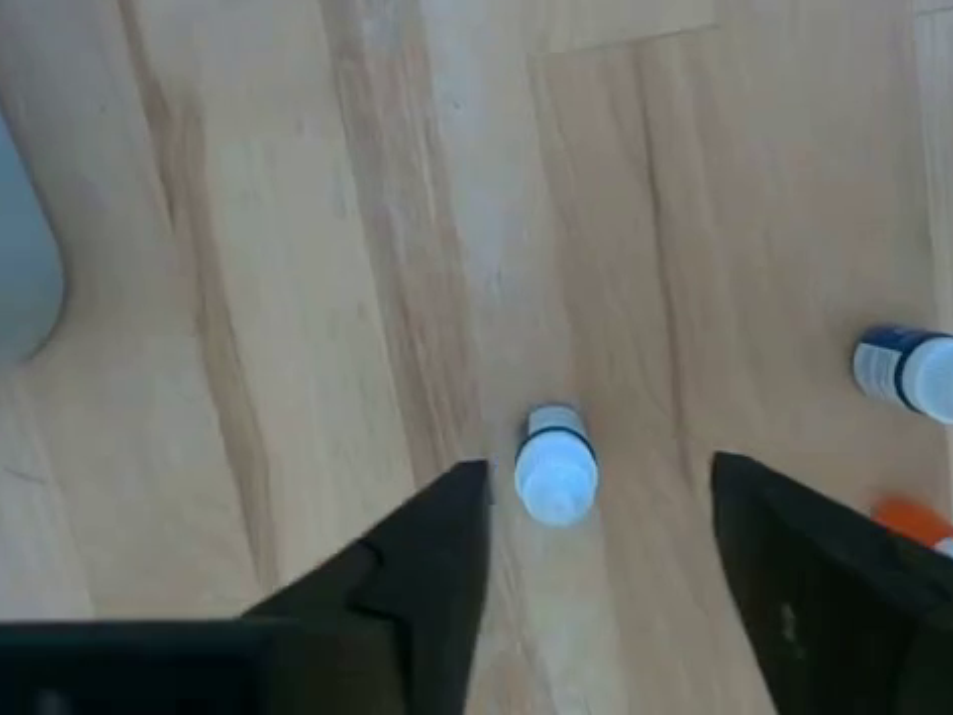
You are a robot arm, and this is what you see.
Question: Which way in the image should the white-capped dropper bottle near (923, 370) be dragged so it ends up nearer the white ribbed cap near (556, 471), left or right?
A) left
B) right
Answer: A) left

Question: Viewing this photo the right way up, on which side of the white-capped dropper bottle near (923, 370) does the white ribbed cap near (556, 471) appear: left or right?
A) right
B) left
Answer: B) left

